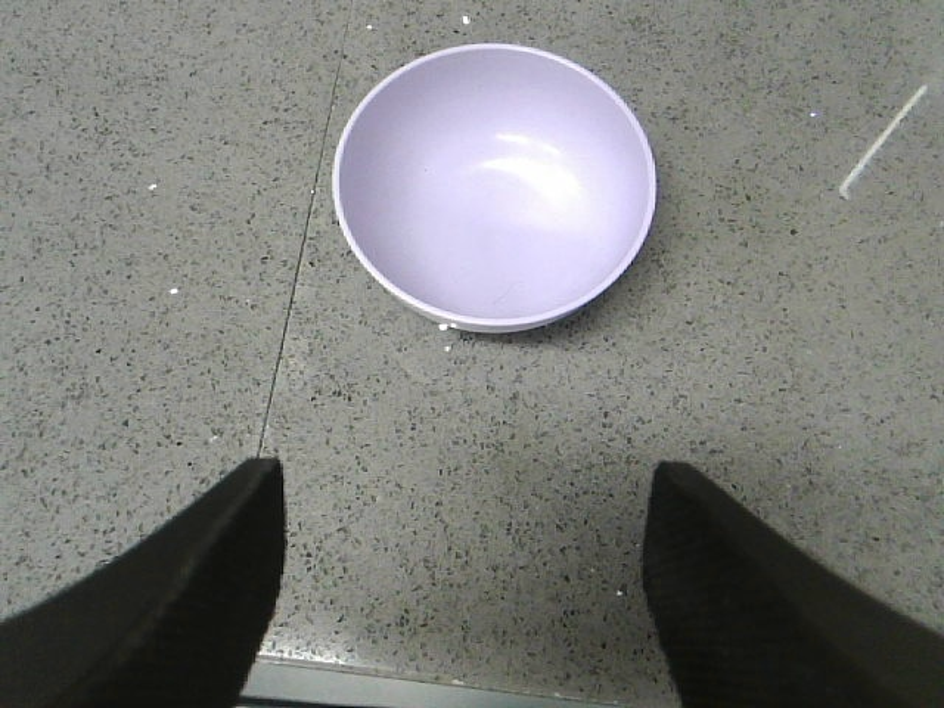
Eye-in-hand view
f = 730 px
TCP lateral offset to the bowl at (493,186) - 0.013 m to the right
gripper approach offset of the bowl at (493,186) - 0.254 m
